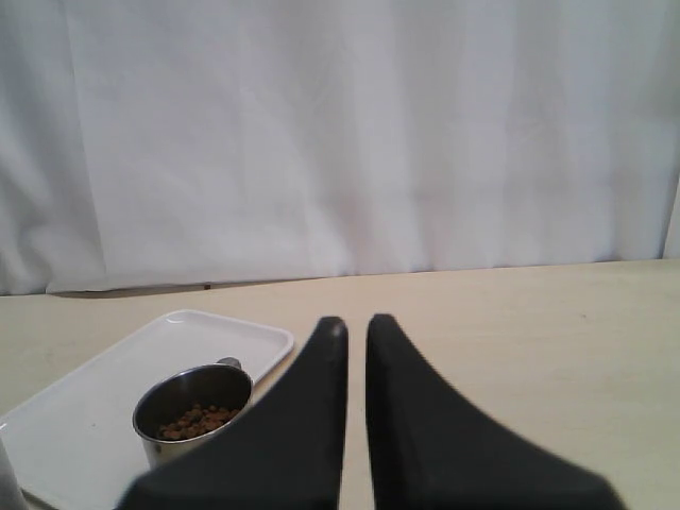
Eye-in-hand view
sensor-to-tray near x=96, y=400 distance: 18.7 in.
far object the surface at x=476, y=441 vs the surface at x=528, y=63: The surface at x=528, y=63.
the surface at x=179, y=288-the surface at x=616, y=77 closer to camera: The surface at x=616, y=77.
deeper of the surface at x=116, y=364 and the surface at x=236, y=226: The surface at x=236, y=226.
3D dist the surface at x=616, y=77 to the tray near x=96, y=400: 24.5 in.
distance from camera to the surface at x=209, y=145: 23.1 in.
